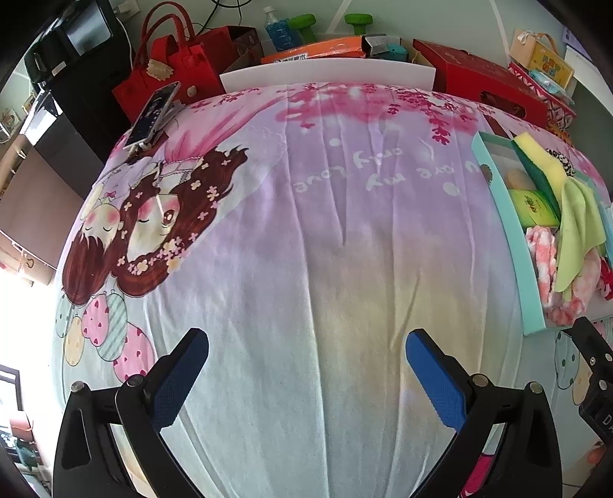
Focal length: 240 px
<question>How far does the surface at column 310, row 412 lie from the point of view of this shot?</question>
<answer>Maybe 134 mm.</answer>
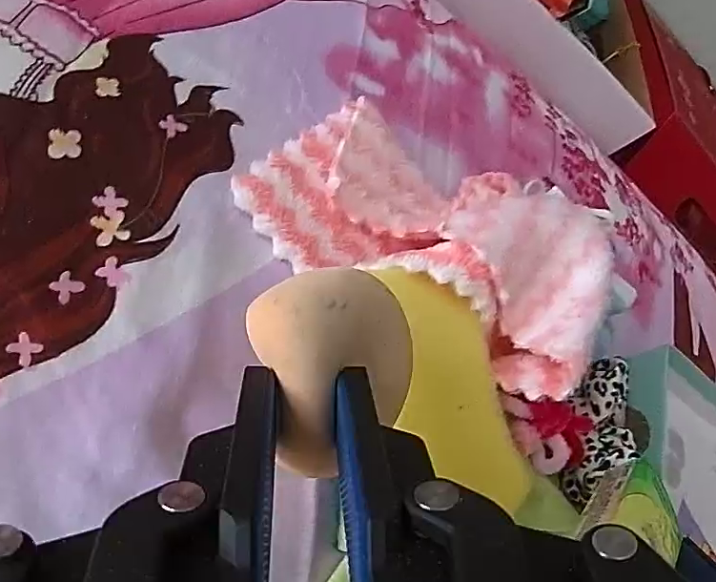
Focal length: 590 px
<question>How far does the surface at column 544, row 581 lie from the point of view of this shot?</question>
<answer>Maybe 72 mm.</answer>
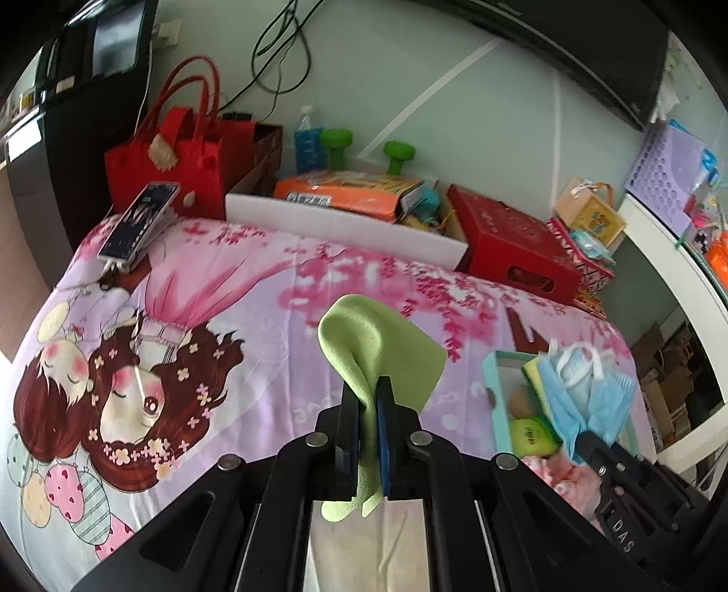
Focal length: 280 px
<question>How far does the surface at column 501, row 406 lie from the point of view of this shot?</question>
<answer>Maybe 257 mm.</answer>
